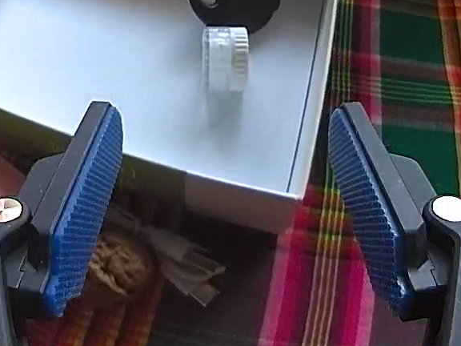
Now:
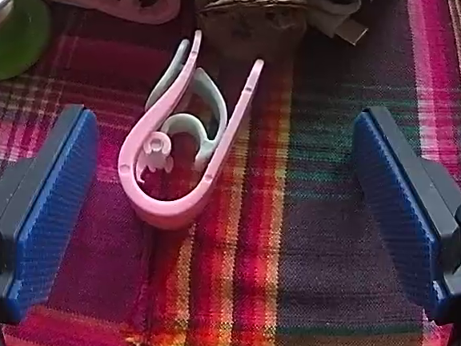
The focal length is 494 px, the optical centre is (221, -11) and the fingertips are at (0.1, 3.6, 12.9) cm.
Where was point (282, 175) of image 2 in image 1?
out of view
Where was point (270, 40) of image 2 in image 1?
[132, 293]
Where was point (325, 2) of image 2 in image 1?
[181, 272]
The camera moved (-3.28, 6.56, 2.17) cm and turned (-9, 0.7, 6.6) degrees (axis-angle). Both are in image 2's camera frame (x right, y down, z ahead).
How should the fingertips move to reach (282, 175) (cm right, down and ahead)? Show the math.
Same point in image 1: out of view, so can't triangulate
Depth ≈ 11.7 cm
Right of the camera ≈ 1.5 cm
Down from the camera ≈ 4.6 cm
From the fingertips = (right, down, depth) − fingertips = (1.5, 4.6, 11.7) − (0.1, 3.6, 12.9) = (1.4, 1.0, -1.2) cm
Is that point where the fingertips would close? yes
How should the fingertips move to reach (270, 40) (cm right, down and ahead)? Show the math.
Same point in image 1: (132, 293)
Lens distortion: too large to triangulate
Depth ≈ 12.4 cm
Right of the camera = (x − centre x) × depth / focal length = (270 − 221) × 12.4 / 494 = 1.2 cm
Down from the camera = (y − centre y) × depth / focal length = (40 − (-11)) × 12.4 / 494 = 1.3 cm
From the fingertips = (right, down, depth) − fingertips = (1.2, 1.3, 12.4) − (0.1, 3.6, 12.9) = (1.1, -2.3, -0.5) cm
Is that point where the fingertips would close? no
